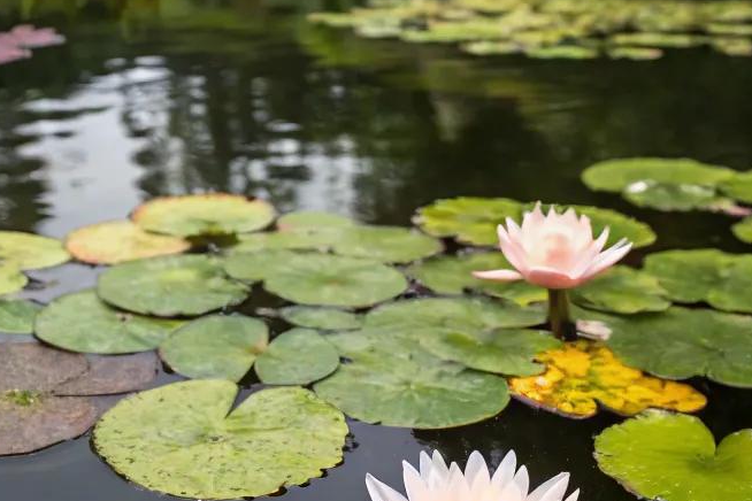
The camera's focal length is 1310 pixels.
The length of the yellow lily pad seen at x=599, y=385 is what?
5.1 in
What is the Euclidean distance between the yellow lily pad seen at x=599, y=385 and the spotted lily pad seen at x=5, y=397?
15.6 in
